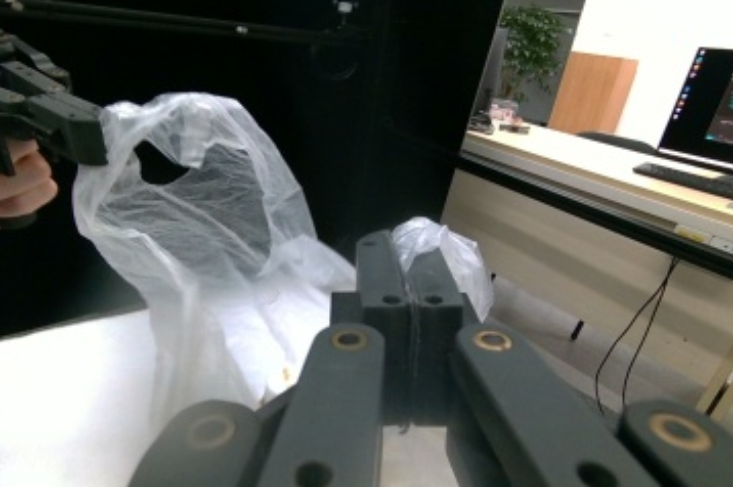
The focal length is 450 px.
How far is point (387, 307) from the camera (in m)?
0.082
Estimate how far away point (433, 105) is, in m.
1.418
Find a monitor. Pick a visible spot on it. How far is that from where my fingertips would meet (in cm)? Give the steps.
Where the fingertips would meet: at (388, 267), depth ≈ 11.2 cm
Monitor: at (725, 129), depth ≈ 142.2 cm
Ahead = object depth - fingertip depth = 142.2 - 11.2 = 131.0 cm
Right of the fingertips ≈ 119.0 cm
Down from the fingertips ≈ -36.4 cm
Total distance = sqrt(ahead^2 + right^2 + down^2) = sqrt(131.0^2 + 119.0^2 + (-36.4)^2) = 180.7 cm
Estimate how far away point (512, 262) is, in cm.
168.4
